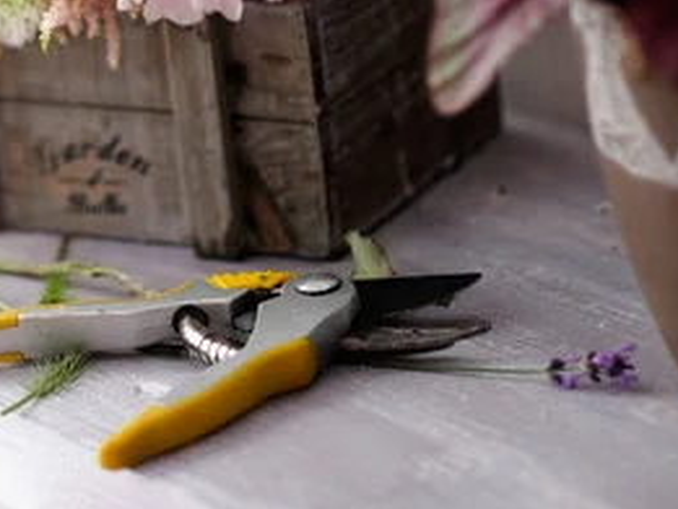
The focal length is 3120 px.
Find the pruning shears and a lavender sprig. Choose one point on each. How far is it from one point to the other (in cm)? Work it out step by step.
Pruning shears: at (224, 336), depth ≈ 118.3 cm
Lavender sprig: at (552, 370), depth ≈ 114.3 cm
Gap in the image plane ≈ 11.8 cm
Depth gap = 118.3 − 114.3 = 4.0 cm
Distance = √(gap in the image plane² + depth gap²) = √(11.8² + 4.0²) = 12.5 cm
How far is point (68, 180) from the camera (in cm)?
132.3
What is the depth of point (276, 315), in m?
1.17
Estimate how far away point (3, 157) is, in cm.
133.8
